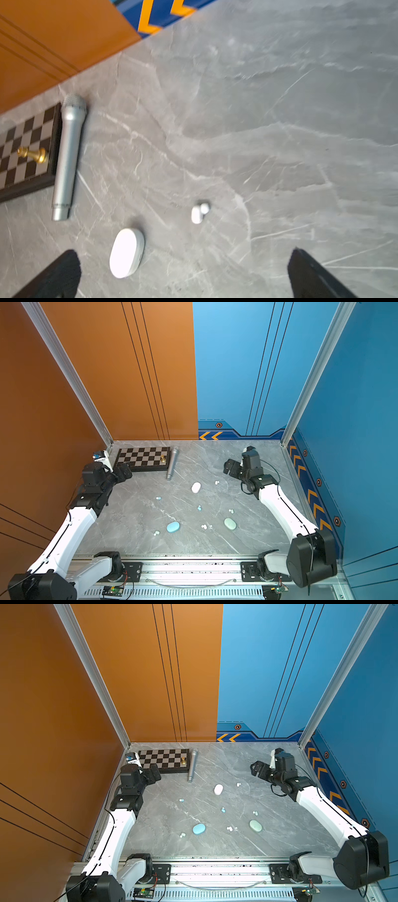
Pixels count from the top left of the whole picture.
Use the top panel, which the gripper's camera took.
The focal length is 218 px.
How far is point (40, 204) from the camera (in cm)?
45.5
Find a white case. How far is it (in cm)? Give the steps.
Pixel: (126, 253)
Endpoints: (111, 249), (142, 257)
Size in pixels = √((142 − 111)² + (257 − 249)²) = 32 px
Physical size ≈ 4.6 cm
Depth = focal length × physical size / size in pixels = 218 × 4.6 / 32 = 31.3 cm
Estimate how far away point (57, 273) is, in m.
0.08
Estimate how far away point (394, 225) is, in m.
0.21
